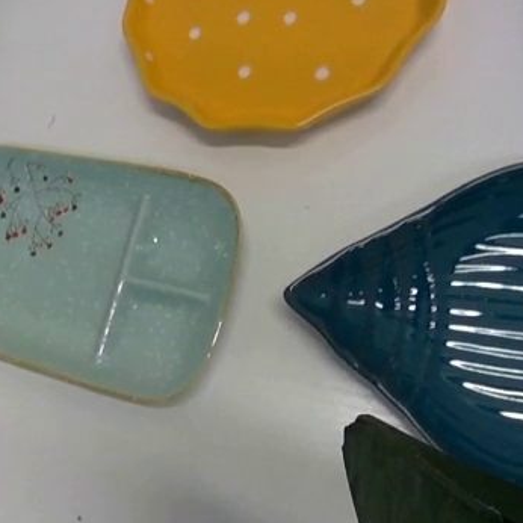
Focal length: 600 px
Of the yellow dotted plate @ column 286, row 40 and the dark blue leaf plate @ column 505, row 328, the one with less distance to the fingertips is the dark blue leaf plate.
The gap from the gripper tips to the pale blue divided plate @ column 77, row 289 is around 23.8 centimeters.
